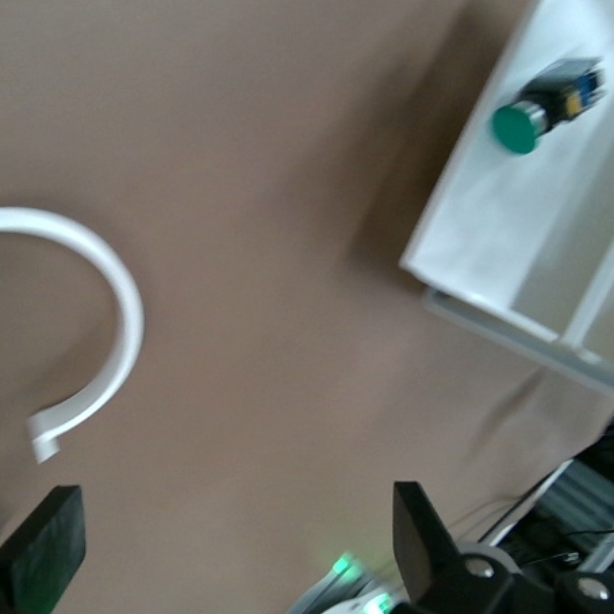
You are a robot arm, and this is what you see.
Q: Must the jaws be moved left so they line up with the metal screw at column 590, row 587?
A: no
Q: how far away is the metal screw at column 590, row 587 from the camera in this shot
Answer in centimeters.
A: 9.5 centimetres
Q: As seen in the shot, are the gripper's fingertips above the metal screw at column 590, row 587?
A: yes
